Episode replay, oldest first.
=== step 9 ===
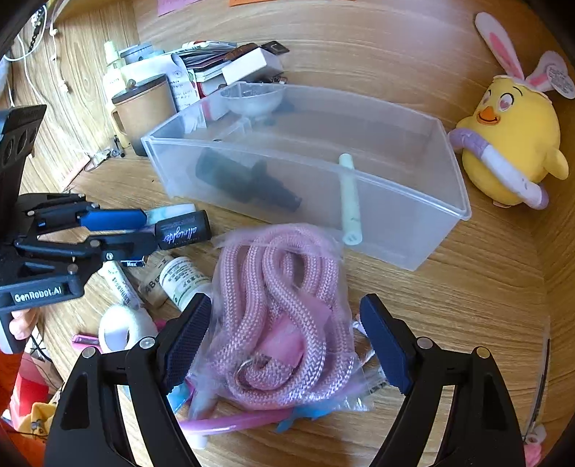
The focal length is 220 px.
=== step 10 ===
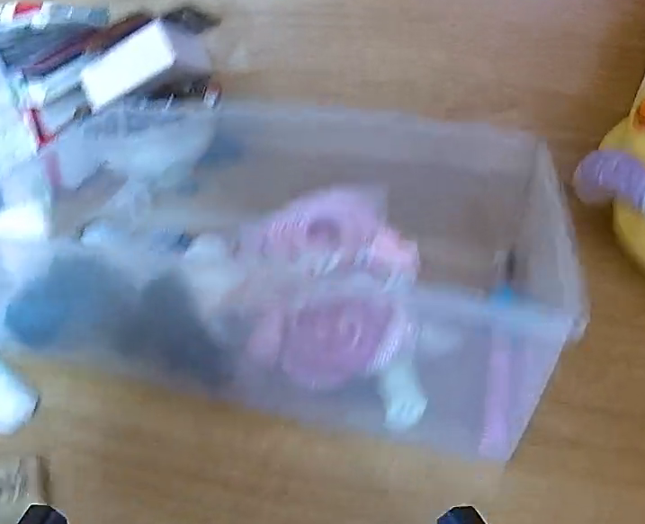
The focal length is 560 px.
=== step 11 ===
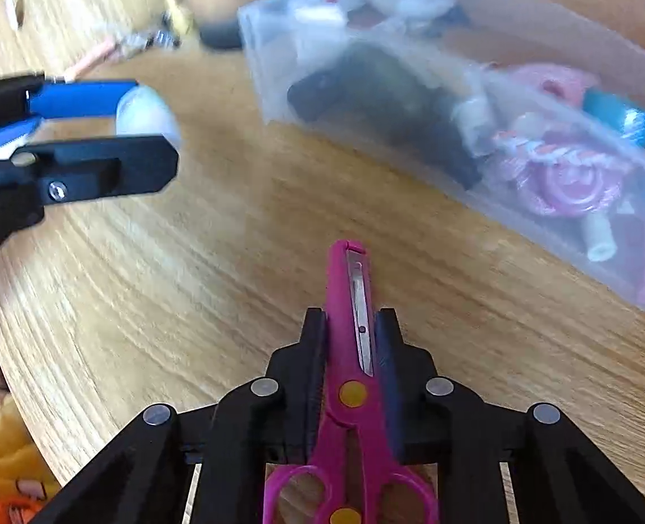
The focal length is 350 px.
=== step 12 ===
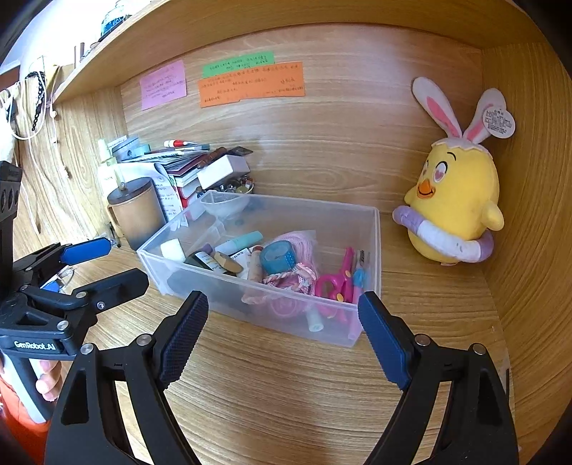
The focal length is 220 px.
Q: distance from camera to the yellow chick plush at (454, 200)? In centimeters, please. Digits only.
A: 19.8
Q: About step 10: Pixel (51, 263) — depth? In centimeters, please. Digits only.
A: 19.4
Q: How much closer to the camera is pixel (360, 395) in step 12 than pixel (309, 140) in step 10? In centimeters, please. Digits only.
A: 15.8
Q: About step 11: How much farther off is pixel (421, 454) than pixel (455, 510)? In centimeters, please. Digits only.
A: 2.1
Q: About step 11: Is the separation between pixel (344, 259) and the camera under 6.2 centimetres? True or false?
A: False
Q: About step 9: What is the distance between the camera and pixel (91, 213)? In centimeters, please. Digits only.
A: 12.4
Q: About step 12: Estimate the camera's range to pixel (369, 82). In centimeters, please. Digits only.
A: 26.5
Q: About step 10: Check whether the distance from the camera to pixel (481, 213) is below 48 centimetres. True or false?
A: True
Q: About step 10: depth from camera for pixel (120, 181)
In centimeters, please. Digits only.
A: 34.4
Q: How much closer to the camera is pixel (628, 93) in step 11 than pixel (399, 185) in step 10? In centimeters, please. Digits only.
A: 15.6
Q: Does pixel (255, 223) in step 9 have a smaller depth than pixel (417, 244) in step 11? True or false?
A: False
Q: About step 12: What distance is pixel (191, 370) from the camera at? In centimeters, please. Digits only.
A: 18.1
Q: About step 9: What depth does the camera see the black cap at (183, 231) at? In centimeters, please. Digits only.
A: 16.3
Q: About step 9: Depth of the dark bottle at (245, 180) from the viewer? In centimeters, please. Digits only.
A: 15.8
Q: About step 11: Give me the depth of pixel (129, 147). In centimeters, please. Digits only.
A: 8.8
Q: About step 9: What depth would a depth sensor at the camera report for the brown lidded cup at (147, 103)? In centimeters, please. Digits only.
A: 22.4
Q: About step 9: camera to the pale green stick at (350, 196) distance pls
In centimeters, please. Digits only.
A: 13.0
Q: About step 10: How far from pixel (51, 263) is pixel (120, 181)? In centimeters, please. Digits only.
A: 16.1
